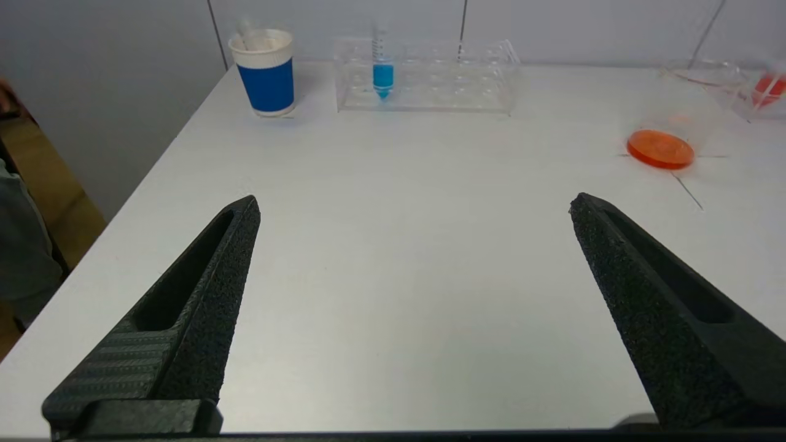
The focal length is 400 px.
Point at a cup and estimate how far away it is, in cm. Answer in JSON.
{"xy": [263, 63], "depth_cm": 47.6}
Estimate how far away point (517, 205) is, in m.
0.406
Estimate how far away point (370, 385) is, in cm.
27.5
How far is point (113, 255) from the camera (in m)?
0.359
